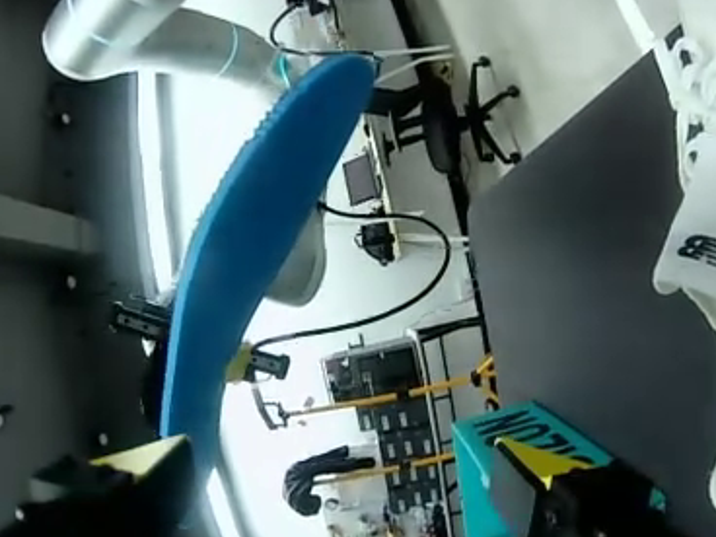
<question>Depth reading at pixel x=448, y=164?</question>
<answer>Roughly 220 cm</answer>
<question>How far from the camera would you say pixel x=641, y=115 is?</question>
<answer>Roughly 28 cm</answer>
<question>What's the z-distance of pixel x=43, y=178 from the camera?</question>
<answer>Roughly 268 cm</answer>
